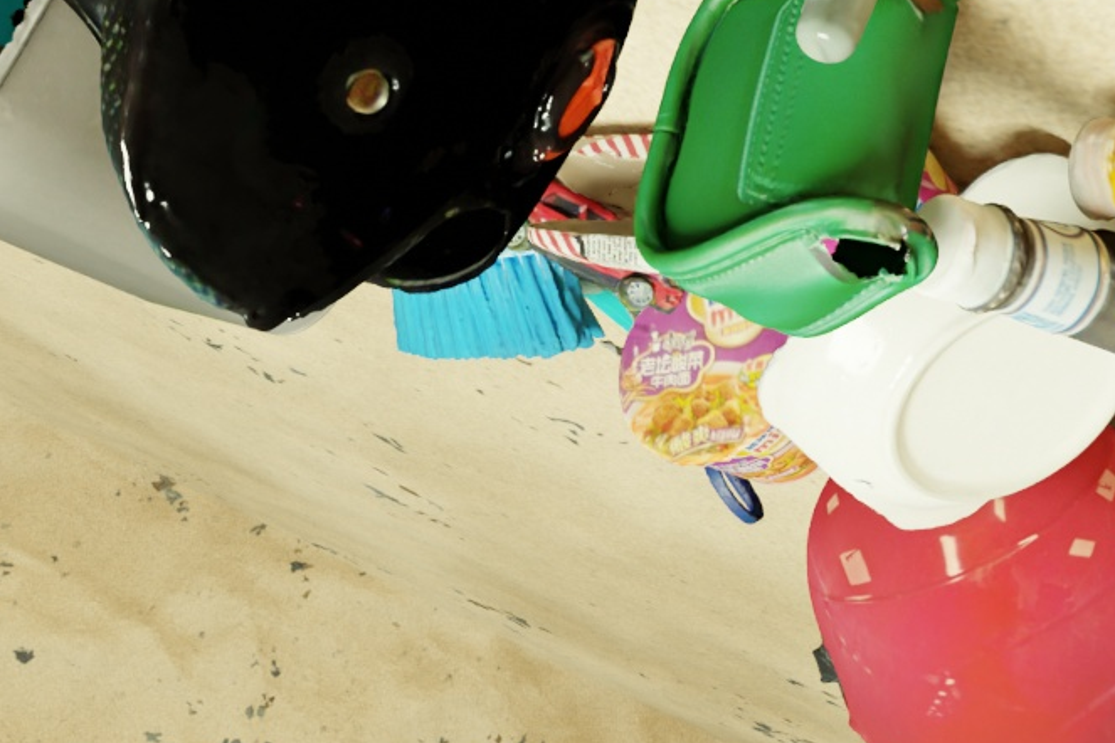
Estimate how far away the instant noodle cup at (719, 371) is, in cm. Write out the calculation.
Edge pixels: (635, 316), (814, 469)
Physical size across the line of sight ≈ 12.9 cm
Size in pixels = √((814 − 635)² + (469 − 316)²) = 235 px
Focal length ≈ 1540 px
Distance = focal length × physical size ÷ size in pixels = 1540 × 12.9 ÷ 235 = 84.5 cm
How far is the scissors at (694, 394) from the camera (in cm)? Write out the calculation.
Edge pixels: (730, 311), (732, 513)
Physical size across the line of sight ≈ 11.9 cm
Size in pixels = √((732 − 730)² + (513 − 311)²) = 202 px
Distance = focal length × physical size ÷ size in pixels = 1540 × 11.9 ÷ 202 = 90.7 cm
